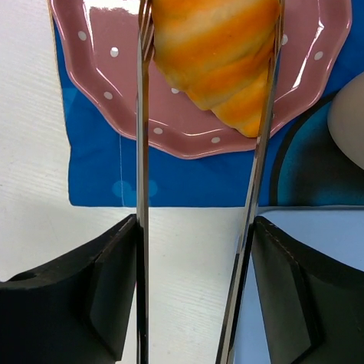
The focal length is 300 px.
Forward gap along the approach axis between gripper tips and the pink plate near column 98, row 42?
13.3 cm.
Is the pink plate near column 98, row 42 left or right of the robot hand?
Left.
